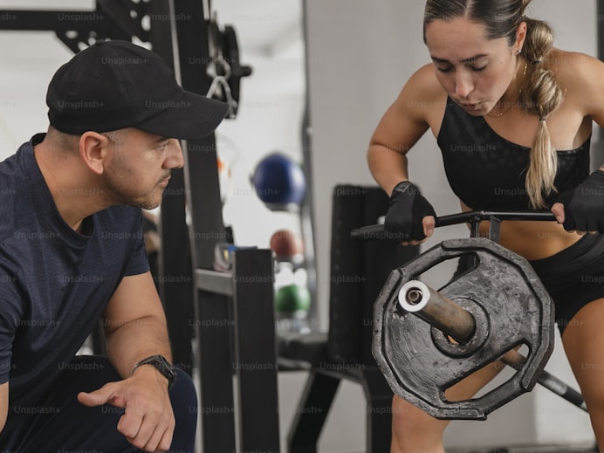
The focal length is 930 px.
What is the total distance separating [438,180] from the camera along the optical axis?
4.68 metres

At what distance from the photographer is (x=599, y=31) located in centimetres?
437

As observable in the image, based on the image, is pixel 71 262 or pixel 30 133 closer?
pixel 71 262

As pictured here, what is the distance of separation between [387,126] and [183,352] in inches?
64.3

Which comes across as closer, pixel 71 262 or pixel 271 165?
pixel 71 262

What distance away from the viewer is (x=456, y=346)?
1.90 m

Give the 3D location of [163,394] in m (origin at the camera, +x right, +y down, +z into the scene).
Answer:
(-0.29, 0.35, 1.94)

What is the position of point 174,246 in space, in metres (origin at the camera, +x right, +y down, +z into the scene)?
(-0.51, 0.08, 3.67)

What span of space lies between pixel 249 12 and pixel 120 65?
6004 millimetres

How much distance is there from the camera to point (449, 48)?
6.54 ft

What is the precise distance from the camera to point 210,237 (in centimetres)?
333

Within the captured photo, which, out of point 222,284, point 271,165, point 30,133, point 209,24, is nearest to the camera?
point 222,284

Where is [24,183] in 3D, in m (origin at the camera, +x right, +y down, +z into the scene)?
(-0.55, -0.08, 1.82)

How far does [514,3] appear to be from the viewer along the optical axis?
2044 mm

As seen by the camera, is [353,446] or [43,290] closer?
[43,290]

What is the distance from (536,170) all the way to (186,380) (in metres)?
0.93

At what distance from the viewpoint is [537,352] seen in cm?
182

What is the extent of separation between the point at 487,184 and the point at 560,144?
0.62 feet

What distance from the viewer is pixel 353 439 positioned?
190 inches

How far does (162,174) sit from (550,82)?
0.90 meters

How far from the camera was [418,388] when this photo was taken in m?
1.88

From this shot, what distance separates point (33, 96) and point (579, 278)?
1002 centimetres

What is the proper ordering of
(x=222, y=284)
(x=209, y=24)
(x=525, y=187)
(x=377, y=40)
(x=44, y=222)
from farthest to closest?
1. (x=377, y=40)
2. (x=209, y=24)
3. (x=222, y=284)
4. (x=525, y=187)
5. (x=44, y=222)
